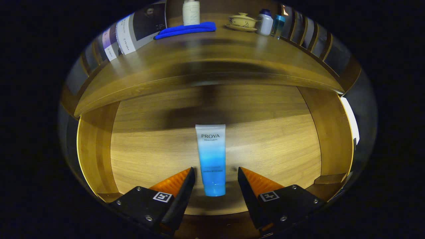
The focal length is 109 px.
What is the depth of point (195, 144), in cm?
16.5
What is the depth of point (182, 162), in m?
0.15
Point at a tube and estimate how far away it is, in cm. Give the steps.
Pixel: (212, 159)
Edges: (199, 160), (226, 160)
Size in the image = 226 - 199 = 27 px
Physical size ~ 3.3 cm
Distance from the camera = focal length * physical size / size in the image = 109 * 3.3 / 27 = 13.3 cm
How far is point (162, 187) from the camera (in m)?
0.09
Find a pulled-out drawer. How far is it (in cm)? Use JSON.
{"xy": [272, 146], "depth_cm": 16.8}
